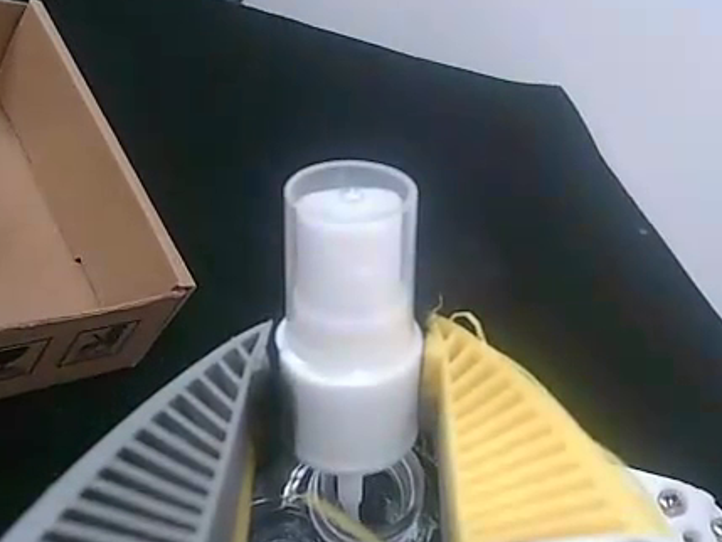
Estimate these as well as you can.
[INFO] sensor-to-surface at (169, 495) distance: 0.09 meters
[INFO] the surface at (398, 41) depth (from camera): 1.05 meters
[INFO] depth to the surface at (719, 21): 0.70 meters
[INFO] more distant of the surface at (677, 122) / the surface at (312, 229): the surface at (677, 122)
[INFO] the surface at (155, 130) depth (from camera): 0.41 meters
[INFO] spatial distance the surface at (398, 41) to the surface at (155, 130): 0.70 meters
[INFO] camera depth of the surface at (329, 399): 0.12 meters
